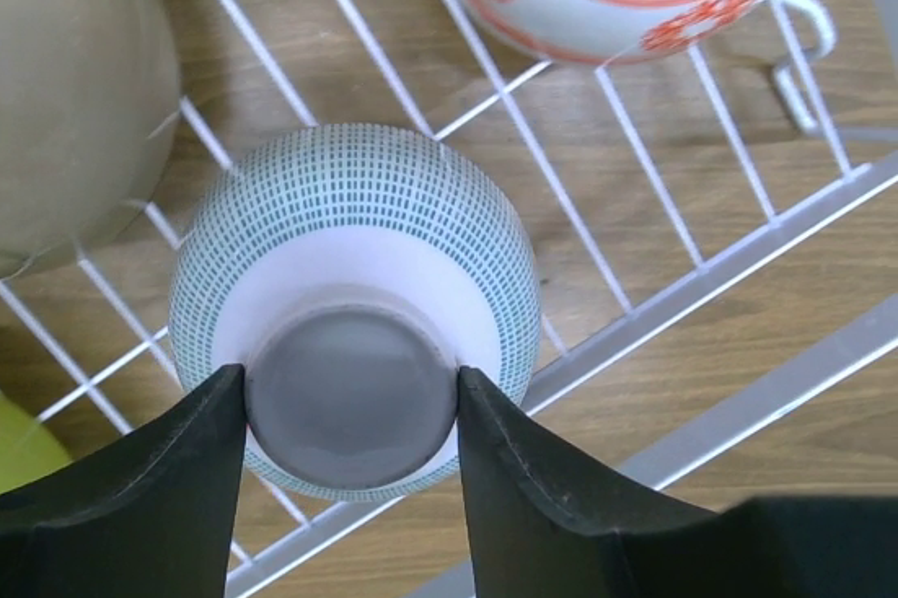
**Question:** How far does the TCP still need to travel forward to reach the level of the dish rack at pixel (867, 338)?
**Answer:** 0.7 cm

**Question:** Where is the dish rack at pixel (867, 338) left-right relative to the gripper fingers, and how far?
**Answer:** 12.1 cm right

